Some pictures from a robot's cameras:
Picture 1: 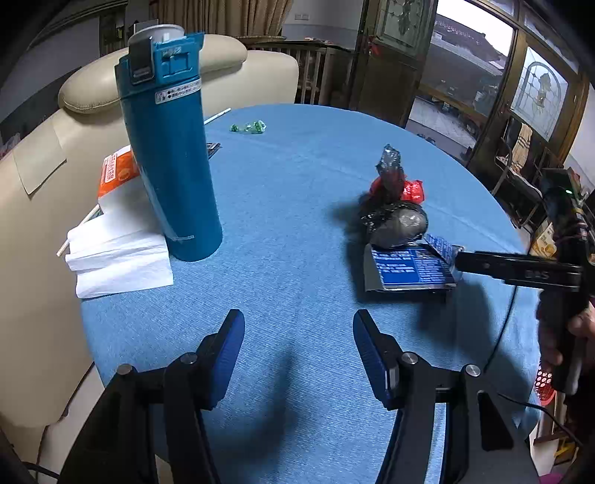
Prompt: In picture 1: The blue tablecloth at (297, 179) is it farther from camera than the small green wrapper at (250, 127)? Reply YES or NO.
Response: NO

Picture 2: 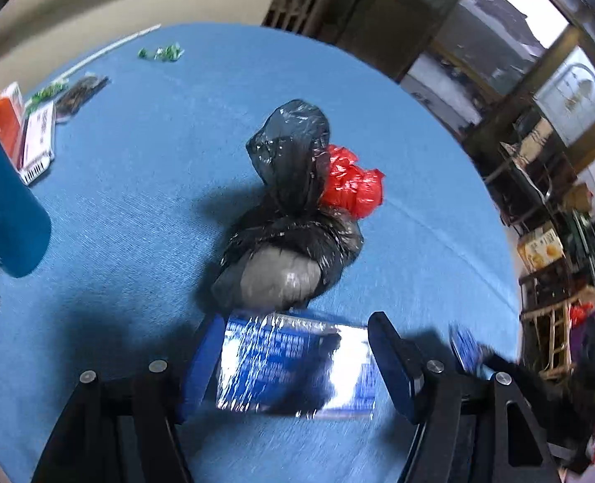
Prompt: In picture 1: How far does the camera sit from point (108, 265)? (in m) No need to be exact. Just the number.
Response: 0.19

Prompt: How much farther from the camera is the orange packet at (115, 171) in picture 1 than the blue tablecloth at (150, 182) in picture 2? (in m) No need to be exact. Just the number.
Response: 0.06

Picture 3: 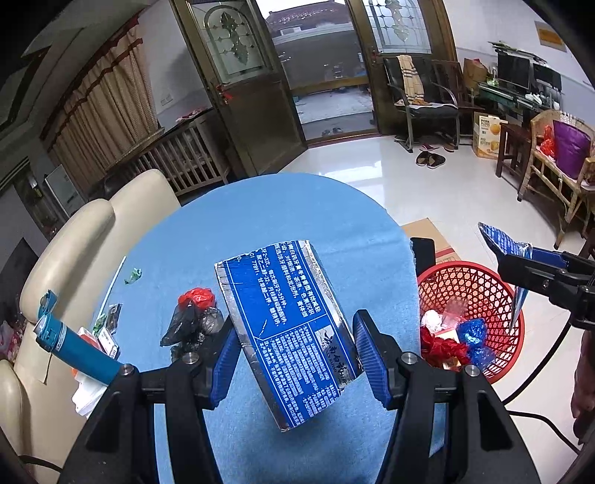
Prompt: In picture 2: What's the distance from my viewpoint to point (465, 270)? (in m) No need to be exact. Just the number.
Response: 0.24

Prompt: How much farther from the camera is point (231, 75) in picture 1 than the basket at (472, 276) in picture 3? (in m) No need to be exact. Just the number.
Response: 0.15

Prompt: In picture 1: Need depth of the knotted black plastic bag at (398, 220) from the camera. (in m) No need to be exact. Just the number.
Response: 0.20

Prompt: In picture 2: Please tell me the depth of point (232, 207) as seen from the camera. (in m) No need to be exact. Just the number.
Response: 0.18

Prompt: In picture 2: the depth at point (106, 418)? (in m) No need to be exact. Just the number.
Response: 0.05

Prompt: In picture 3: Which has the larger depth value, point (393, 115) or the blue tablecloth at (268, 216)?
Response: point (393, 115)

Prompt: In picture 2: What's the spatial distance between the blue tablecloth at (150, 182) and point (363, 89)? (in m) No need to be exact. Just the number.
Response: 0.37

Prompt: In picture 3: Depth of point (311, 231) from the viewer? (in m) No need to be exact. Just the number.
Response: 0.46

